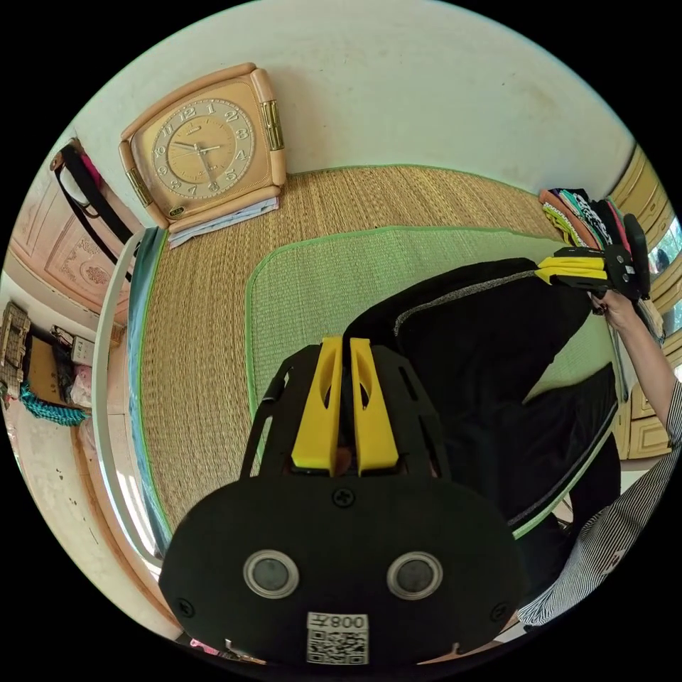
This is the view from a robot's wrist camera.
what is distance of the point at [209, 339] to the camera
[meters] Roughly 0.372 meters.
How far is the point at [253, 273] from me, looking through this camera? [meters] Roughly 0.409 meters.
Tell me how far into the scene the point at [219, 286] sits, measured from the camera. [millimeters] Roughly 403 millimeters.
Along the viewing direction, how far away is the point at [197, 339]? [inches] Roughly 14.7 inches.
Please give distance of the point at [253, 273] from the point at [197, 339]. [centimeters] Roughly 19.7 centimeters.
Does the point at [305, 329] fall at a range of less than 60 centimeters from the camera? Yes.
